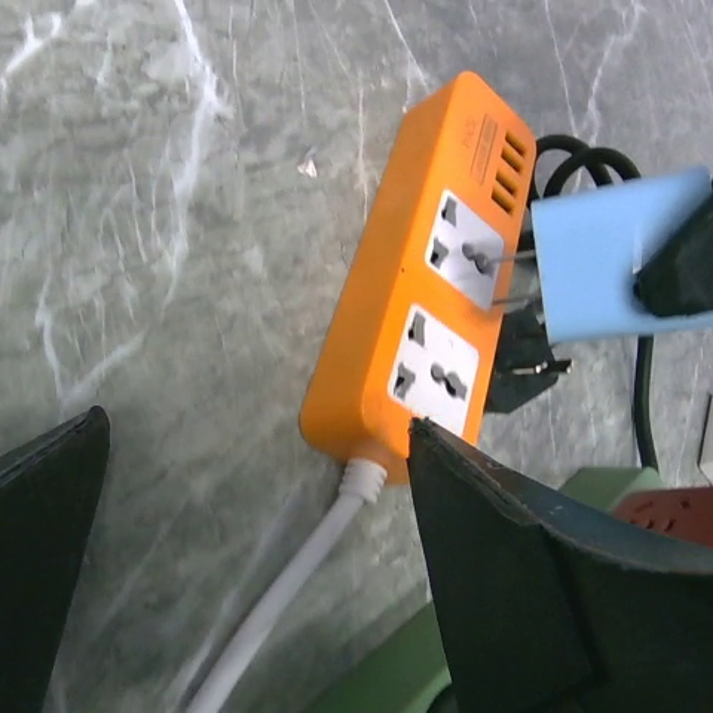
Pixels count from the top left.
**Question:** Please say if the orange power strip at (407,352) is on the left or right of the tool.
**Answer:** Right, judging by the image.

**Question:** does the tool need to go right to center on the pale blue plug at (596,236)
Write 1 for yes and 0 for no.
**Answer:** 1

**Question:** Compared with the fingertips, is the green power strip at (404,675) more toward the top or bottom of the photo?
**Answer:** The green power strip at (404,675) is nearer the bottom of the photo than the fingertips.

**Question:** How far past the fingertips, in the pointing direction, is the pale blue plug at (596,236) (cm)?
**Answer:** About 4.5 centimetres along the axis.

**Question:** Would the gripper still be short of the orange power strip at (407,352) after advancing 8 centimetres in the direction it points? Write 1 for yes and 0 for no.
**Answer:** 0

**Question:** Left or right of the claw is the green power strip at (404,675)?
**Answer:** That's right.

